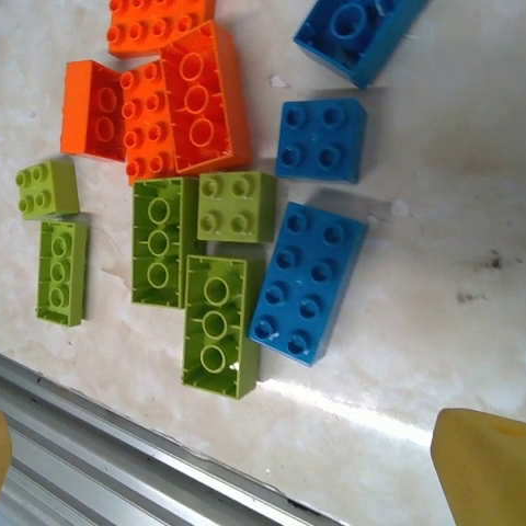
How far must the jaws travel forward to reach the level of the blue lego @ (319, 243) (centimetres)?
9.3 centimetres

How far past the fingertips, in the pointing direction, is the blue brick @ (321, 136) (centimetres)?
11.0 centimetres

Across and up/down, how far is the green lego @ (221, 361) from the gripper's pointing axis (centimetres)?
right: 0.2 centimetres / down: 5.8 centimetres

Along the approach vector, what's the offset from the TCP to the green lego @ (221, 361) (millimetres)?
98 millimetres

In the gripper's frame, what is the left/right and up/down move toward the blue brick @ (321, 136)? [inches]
right: 1.6 inches / up: 1.8 inches

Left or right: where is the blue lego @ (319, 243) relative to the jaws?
right

